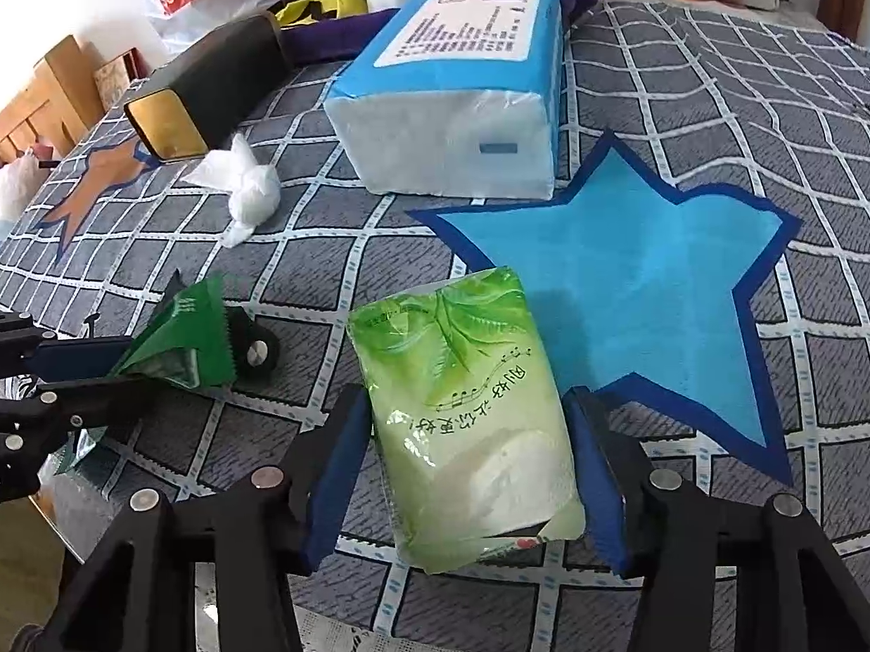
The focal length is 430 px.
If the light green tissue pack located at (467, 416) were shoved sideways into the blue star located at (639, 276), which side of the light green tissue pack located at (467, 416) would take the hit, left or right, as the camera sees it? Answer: Right.
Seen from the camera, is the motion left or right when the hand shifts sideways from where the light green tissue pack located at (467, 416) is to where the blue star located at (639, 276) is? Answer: Right.
